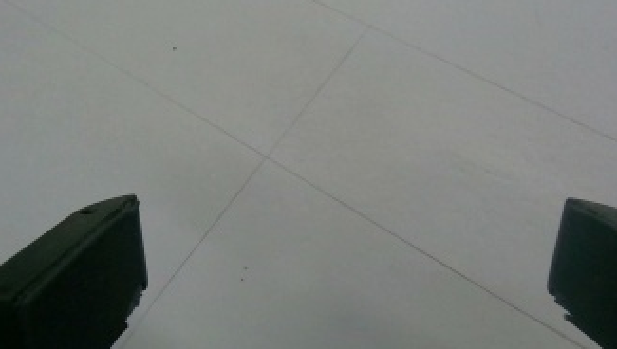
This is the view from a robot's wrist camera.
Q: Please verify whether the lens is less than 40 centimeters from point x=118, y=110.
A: yes
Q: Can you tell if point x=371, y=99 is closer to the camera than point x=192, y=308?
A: no
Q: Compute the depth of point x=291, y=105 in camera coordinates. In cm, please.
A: 20.5 centimeters
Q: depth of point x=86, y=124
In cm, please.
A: 20.6 centimeters
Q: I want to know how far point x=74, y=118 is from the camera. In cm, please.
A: 20.8 centimeters
